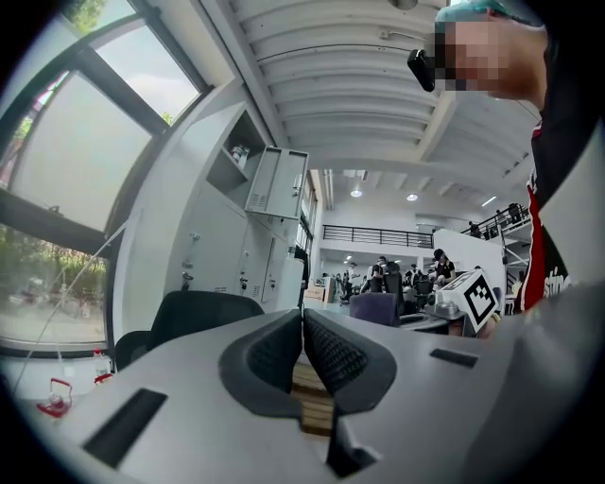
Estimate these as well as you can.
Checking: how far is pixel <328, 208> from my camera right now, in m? 6.26 m
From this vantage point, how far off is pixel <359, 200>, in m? 5.98 m
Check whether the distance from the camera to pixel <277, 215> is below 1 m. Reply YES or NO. YES
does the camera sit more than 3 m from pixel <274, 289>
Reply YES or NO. NO
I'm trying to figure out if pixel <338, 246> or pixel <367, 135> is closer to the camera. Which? pixel <367, 135>
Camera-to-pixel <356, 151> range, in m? 1.74 m
